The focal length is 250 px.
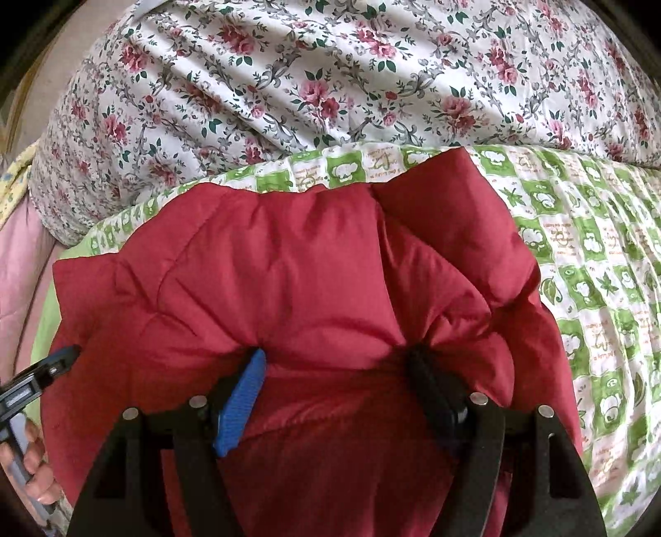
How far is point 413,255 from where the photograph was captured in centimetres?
11.0

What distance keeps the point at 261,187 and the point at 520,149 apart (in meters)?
0.300

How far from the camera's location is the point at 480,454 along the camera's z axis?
4.7cm

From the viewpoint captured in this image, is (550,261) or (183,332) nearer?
(183,332)

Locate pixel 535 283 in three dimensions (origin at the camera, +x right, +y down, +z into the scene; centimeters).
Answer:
(10.2, 0.0, 10.0)

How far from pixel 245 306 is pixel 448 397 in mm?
93

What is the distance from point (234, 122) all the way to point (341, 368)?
0.919 ft

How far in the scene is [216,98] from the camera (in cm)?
20.2

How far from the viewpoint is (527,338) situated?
0.090 m

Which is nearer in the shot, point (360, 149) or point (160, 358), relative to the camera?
point (160, 358)

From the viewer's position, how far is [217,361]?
4.26 inches

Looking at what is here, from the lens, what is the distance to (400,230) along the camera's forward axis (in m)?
0.117

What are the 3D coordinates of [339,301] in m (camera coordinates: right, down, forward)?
(0.002, 0.008, 0.109)

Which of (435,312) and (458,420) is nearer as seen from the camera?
(458,420)

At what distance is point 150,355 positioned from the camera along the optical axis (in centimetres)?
10.3

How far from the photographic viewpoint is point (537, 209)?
172 millimetres

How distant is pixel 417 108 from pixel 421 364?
24.9cm

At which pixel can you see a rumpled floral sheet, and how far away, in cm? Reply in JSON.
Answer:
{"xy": [330, 74], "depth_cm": 19.1}

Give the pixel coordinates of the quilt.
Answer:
[599,269]
